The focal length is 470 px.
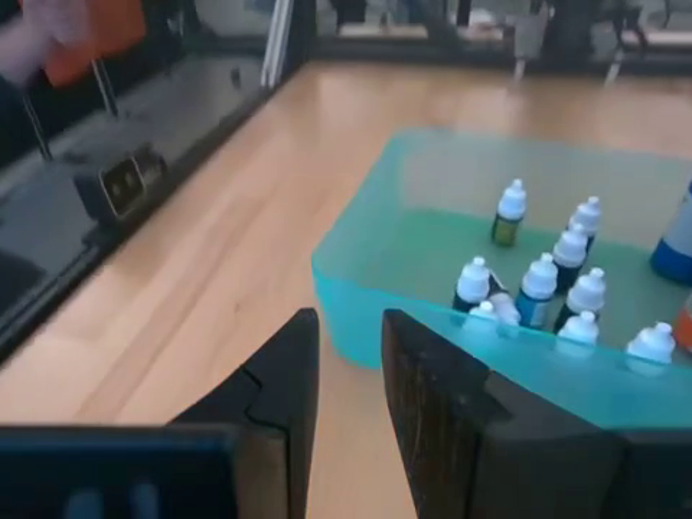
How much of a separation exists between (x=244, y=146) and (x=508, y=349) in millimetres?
371

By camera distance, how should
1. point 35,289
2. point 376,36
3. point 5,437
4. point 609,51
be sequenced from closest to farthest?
point 5,437 < point 35,289 < point 609,51 < point 376,36

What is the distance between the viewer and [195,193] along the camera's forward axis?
0.418m

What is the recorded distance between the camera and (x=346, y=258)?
0.943ft

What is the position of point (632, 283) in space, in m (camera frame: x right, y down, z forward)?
(0.188, 0.016, 0.322)

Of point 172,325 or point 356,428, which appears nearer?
point 356,428

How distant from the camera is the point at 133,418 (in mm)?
241

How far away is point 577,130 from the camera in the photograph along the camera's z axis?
0.499 m

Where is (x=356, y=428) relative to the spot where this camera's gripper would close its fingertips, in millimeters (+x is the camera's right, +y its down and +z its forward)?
(3, 69, 131)

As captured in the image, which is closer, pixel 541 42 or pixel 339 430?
pixel 339 430

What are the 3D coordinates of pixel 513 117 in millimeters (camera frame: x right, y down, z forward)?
(184, -157, 528)

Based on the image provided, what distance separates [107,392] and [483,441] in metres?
0.249

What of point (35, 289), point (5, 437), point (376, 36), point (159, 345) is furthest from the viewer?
point (376, 36)

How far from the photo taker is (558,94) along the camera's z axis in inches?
22.63

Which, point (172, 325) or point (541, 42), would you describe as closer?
point (172, 325)

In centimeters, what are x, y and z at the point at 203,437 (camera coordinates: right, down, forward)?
(-1.0, 1.3, 3.3)

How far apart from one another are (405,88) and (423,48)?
97mm

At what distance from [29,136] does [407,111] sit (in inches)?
92.61

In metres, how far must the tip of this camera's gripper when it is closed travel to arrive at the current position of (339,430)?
0.148

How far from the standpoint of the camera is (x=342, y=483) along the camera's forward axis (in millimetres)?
219

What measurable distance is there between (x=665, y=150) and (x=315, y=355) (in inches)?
19.87

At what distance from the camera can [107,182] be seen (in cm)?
34.8

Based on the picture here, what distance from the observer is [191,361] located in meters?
0.272

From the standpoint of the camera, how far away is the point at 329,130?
1.684ft

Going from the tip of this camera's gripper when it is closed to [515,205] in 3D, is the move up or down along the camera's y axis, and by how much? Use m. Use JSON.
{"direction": "up", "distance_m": 0.055}

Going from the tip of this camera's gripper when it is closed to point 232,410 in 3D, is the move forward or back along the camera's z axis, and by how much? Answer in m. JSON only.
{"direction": "back", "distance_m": 0.051}

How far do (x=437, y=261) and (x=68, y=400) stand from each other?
251 mm
